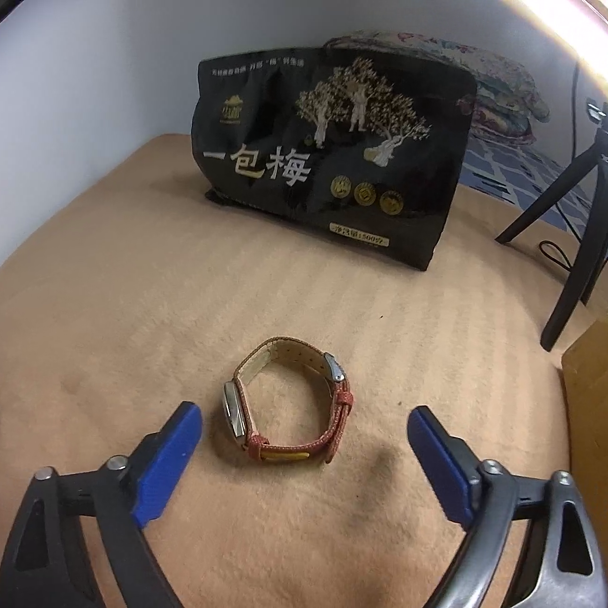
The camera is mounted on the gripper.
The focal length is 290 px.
| distance between the red-strapped watch at 277,349 and the black printed bag at 350,144 | 6 inches. |
| the red-strapped watch span across | 2 inches. |
| larger camera distance the red-strapped watch or the black printed bag | The black printed bag. |
